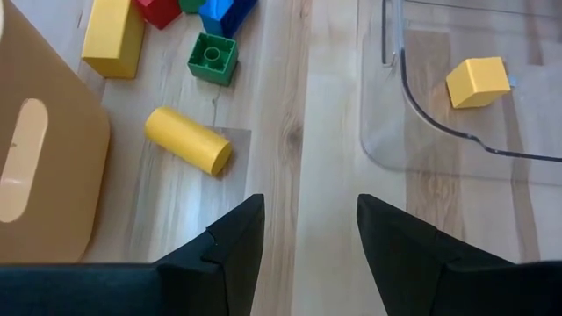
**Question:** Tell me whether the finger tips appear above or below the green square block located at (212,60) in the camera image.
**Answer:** In the camera image, the finger tips are below the green square block located at (212,60).

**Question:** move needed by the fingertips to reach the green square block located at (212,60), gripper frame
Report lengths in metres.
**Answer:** You'd move 0.069 m to the left, 0.053 m up and 0.152 m forward.

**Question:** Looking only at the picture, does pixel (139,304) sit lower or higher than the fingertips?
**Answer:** In the picture, pixel (139,304) appears lower than the fingertips.

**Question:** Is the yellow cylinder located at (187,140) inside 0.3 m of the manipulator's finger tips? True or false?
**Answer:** true

